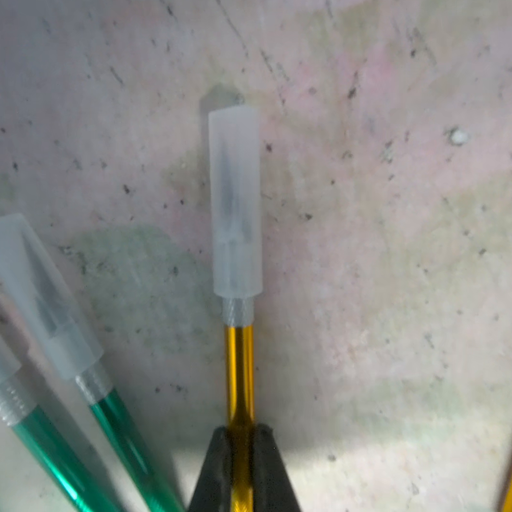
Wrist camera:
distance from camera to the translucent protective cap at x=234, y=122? Depth: 3.0in.
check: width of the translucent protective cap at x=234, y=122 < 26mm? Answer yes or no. yes
